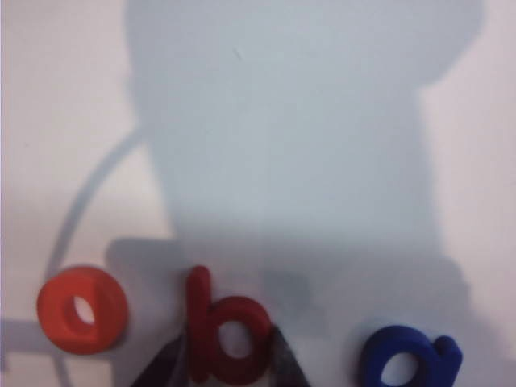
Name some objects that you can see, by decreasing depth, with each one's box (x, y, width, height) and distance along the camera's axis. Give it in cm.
red plastic letter: [37, 267, 91, 87], 9.9 cm
red plastic letter: [186, 266, 86, 119], 9.3 cm
blue plastic letter: [359, 326, 103, 61], 9.2 cm

